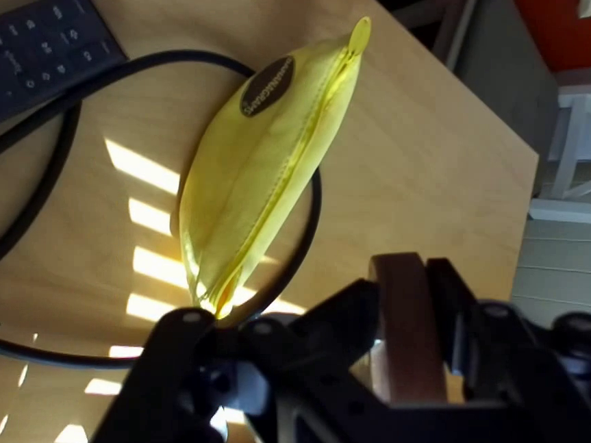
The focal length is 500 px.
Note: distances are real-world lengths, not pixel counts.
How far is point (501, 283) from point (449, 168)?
16.9cm

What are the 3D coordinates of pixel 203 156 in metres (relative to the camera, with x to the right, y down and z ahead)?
(-0.062, -0.044, 0.340)

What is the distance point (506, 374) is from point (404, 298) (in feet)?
0.191

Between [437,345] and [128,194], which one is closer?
[437,345]

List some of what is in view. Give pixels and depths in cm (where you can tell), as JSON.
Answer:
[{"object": "looped black cable", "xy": [305, 242]}, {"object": "brown disc", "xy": [411, 338], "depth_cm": 14.5}, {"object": "yellow banana-shaped pouch", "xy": [263, 166], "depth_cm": 31.8}]

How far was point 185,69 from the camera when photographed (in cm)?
34.2

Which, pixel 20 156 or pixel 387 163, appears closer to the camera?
pixel 20 156

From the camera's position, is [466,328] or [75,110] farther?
[75,110]

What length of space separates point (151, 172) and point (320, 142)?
0.112 m

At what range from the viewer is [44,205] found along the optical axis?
29.0 cm

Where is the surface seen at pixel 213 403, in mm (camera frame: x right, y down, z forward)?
(-15, 34, 94)

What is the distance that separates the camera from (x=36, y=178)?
0.944 ft

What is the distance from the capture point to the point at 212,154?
33.8 centimetres

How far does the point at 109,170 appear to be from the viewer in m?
0.312

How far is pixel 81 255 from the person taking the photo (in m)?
0.303

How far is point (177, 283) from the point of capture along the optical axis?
13.38 inches

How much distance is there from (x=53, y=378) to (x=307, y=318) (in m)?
0.229

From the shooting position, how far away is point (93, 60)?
28.1cm
